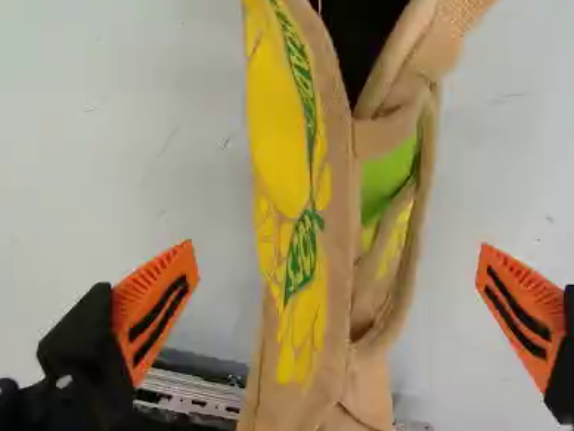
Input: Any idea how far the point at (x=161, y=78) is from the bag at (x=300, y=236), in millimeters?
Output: approx 284 millimeters
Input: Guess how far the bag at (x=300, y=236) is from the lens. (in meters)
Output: I'd estimate 0.320 meters.
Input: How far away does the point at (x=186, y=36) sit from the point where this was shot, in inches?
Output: Approximately 16.6 inches.
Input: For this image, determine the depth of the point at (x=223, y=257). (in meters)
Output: Close to 0.551 meters.
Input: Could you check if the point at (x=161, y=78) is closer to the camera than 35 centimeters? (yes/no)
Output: no
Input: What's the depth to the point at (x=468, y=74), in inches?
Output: It's about 15.5 inches away.
